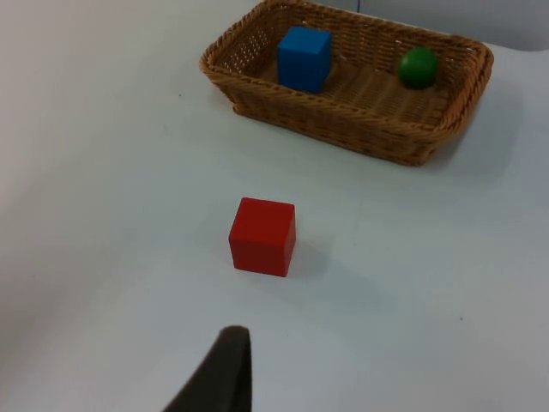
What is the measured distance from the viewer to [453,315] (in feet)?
1.45

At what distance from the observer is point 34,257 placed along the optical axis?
1.643 ft

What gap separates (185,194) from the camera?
547 mm

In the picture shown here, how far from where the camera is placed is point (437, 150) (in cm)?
57.2

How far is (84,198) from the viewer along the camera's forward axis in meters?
0.55

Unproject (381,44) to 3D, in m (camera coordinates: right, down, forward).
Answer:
(0.130, -0.214, 0.638)

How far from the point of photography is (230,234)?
444mm

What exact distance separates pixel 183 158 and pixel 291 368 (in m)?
0.28

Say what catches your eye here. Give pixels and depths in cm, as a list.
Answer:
- basket [343,129]: 55.2 cm
- red cube [263,236]: 44.1 cm

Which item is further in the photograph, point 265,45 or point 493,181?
point 265,45

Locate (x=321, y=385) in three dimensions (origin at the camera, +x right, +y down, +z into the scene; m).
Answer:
(0.037, 0.128, 0.406)

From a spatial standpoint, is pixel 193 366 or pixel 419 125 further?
pixel 419 125

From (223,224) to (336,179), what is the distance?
13.0 cm

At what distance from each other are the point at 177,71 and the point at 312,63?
7.94 inches

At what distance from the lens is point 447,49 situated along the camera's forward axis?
1.993ft

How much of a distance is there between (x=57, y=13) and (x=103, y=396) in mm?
638

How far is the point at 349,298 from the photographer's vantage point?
456mm

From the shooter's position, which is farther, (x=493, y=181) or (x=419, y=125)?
(x=493, y=181)
